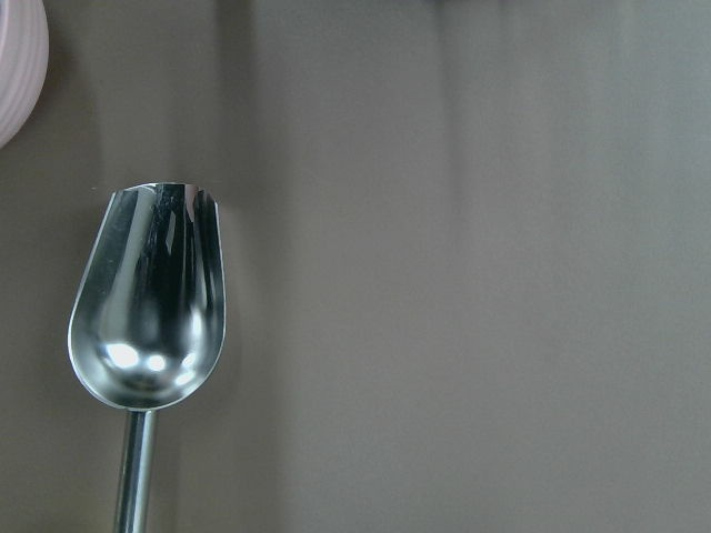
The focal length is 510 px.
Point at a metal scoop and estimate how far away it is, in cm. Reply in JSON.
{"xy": [147, 324], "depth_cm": 31.9}
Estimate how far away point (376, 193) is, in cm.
35.4
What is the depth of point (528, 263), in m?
0.35
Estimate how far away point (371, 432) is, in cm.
36.2
